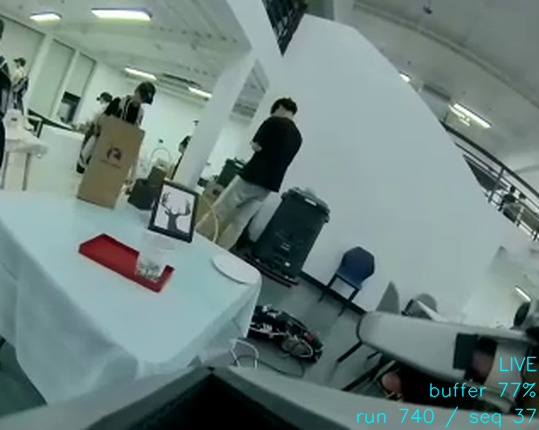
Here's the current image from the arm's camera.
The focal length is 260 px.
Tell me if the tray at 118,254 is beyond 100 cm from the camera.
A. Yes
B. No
B. No
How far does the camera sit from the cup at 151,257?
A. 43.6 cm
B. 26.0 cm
A. 43.6 cm
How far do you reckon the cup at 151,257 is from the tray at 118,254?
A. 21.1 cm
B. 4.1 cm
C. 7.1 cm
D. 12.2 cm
D. 12.2 cm
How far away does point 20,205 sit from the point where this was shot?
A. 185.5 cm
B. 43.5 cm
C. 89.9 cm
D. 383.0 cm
B. 43.5 cm
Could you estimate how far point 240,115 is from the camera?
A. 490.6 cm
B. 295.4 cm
A. 490.6 cm
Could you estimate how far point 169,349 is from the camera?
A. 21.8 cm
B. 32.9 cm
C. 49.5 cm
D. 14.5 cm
B. 32.9 cm
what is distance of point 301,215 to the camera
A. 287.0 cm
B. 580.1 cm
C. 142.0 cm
A. 287.0 cm
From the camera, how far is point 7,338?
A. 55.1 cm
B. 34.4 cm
B. 34.4 cm
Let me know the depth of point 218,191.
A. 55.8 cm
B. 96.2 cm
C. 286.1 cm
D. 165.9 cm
C. 286.1 cm
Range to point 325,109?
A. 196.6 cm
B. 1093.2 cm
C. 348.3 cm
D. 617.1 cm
C. 348.3 cm
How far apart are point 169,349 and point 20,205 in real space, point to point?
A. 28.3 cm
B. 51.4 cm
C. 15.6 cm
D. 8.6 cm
B. 51.4 cm
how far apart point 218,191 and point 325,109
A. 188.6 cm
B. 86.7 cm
A. 188.6 cm
